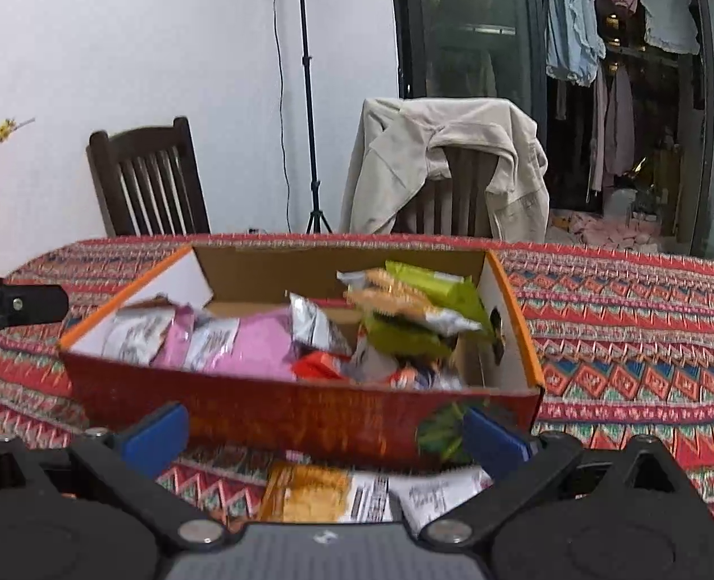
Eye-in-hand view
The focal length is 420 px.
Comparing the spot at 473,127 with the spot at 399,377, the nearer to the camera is the spot at 399,377.
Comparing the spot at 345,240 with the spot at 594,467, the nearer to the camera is the spot at 594,467.
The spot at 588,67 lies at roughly 195 cm from the camera.
